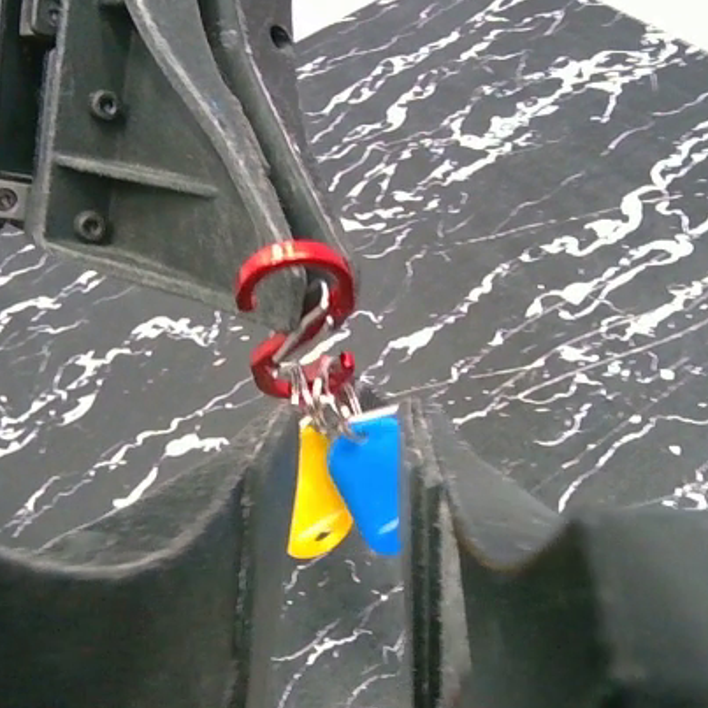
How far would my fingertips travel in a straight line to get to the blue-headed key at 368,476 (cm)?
2.5
